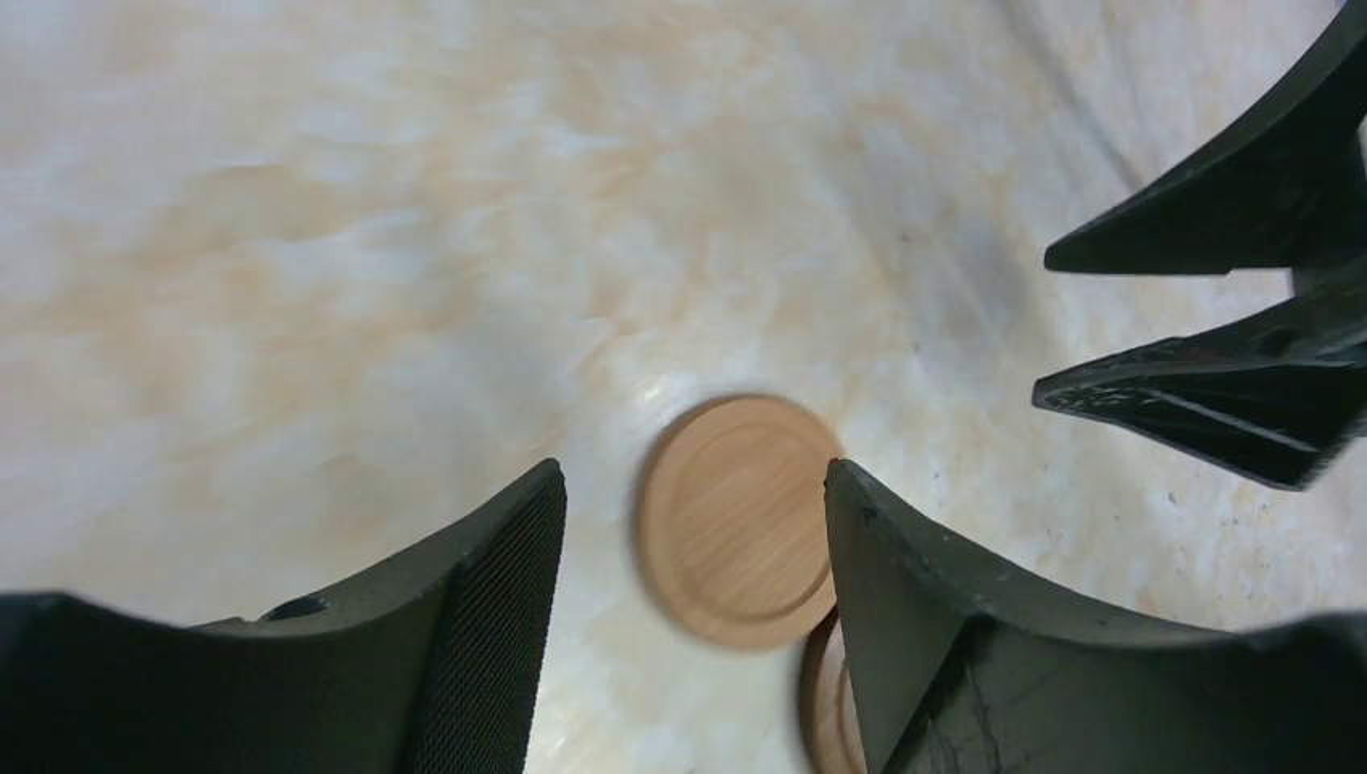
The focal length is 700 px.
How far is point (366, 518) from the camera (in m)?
0.20
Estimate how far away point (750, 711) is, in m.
0.25
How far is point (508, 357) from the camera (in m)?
0.22
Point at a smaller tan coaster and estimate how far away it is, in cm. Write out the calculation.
Location: (732, 484)
Edges: (732, 645), (743, 397)
Apparent span = √((743 - 732)² + (645 - 397)²) = 248 px
Physical span ≈ 8.8 cm
Distance from the camera = focal length × physical span / apparent span = 700 × 8.8 / 248 = 24.8 cm
